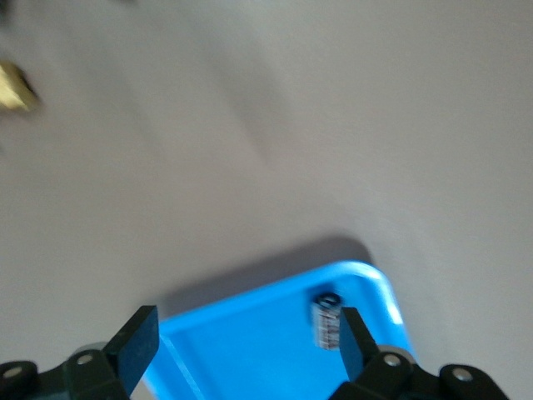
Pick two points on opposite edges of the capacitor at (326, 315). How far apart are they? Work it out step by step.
Physical size ≈ 5.4 cm
Edges: (326, 292), (326, 349)
Apparent size = 349 - 292 = 57 px
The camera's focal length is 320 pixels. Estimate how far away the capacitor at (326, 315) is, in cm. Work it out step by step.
Depth = focal length · physical size / apparent size = 320 · 5.4 / 57 = 30.3 cm
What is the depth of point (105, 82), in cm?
27.7
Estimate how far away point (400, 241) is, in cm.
30.6
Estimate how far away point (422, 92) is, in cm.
26.6
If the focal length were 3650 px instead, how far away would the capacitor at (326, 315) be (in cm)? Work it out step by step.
Depth = focal length · physical size / apparent size = 3650 · 5.4 / 57 = 345.8 cm
